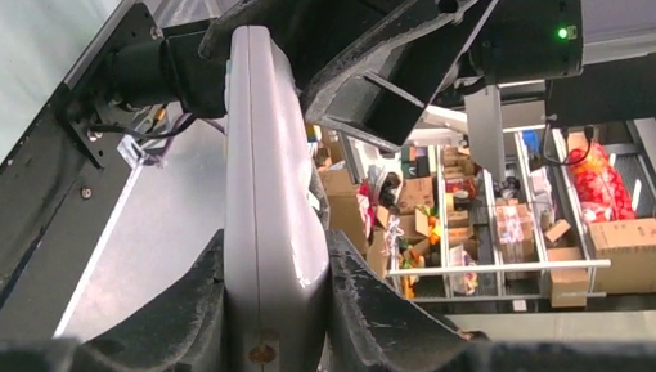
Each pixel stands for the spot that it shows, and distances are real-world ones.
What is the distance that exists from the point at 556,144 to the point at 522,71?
14.781 feet

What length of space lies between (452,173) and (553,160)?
2.548 ft

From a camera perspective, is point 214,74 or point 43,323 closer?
point 43,323

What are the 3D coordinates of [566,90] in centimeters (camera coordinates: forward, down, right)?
(95.9, -16.2, 40.3)

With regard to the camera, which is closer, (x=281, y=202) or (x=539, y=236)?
(x=281, y=202)

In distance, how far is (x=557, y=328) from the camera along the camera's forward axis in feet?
13.71

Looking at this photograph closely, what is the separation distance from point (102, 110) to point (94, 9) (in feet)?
0.35

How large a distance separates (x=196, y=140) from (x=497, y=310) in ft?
13.27

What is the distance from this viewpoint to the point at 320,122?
0.22m

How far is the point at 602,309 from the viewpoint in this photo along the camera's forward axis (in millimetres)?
4206

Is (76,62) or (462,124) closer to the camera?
(76,62)

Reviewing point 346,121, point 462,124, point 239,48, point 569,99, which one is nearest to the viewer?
point 239,48

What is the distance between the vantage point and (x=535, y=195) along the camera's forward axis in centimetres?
442.3

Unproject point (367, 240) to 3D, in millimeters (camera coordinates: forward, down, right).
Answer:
(3713, 355, 253)

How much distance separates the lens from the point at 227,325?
0.10 meters

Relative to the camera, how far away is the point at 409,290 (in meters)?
4.45

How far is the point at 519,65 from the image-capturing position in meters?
0.31

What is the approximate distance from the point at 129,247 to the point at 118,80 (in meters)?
0.16

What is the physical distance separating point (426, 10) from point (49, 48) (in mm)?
371

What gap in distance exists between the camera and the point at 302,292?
0.10 m

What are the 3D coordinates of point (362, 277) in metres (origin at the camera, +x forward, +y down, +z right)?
(0.108, 0.018, 0.006)

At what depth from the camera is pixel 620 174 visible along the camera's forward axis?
446.1 cm

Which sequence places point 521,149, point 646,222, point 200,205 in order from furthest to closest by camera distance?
point 521,149 > point 646,222 > point 200,205
